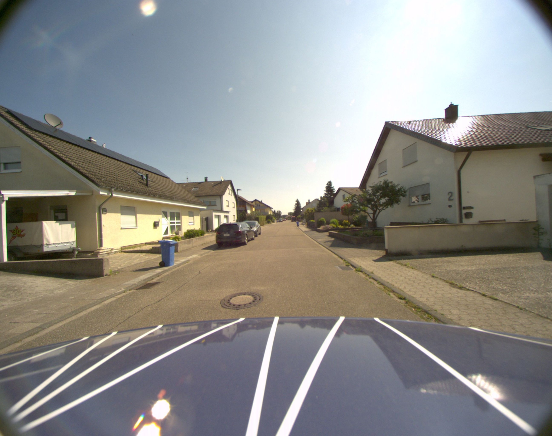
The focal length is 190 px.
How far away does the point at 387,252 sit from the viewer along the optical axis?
6.87 meters

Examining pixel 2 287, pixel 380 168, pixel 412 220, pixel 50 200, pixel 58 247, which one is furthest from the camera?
pixel 380 168

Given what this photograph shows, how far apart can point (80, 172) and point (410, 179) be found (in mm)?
18510

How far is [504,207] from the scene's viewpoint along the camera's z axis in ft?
31.5

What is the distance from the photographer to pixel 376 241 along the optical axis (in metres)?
9.75

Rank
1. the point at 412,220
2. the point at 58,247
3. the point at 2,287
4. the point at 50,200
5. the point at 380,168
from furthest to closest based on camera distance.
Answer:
the point at 380,168, the point at 412,220, the point at 50,200, the point at 58,247, the point at 2,287

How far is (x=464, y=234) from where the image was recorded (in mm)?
6726

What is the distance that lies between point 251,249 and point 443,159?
11360 millimetres

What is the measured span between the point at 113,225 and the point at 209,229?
43.4 feet

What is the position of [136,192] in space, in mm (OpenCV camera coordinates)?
(-8093, -1561, 11139)

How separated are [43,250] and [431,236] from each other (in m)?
14.4

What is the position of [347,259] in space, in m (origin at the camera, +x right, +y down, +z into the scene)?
(2.69, 1.50, 7.41)

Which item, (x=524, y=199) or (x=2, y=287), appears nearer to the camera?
(x=2, y=287)

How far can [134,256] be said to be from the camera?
9788mm

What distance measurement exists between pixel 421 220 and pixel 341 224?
10.3m

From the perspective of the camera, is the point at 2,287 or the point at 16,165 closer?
the point at 2,287

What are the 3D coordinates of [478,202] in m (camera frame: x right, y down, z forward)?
(9.99, -0.86, 9.61)

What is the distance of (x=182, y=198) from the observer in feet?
55.6

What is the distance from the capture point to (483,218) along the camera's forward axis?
9616 millimetres

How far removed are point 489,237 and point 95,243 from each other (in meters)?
16.2

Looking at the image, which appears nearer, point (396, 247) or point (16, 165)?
point (396, 247)

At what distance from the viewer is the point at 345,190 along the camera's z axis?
1537 inches

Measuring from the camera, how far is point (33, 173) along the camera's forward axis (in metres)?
9.21
